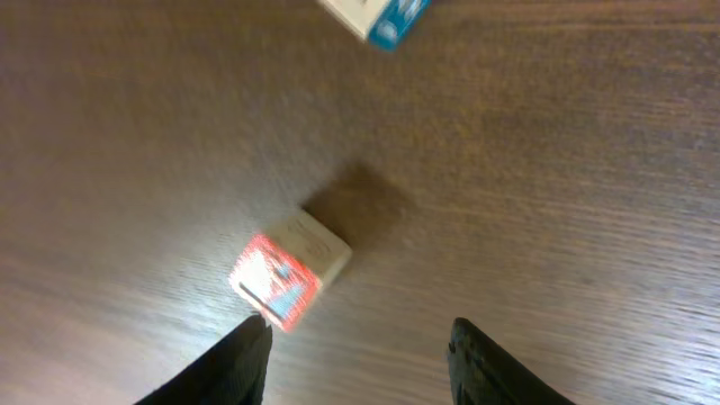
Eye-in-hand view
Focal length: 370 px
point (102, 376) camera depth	24.2 cm
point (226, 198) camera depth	16.7 cm
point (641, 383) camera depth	12.6 cm
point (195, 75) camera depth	15.6 cm
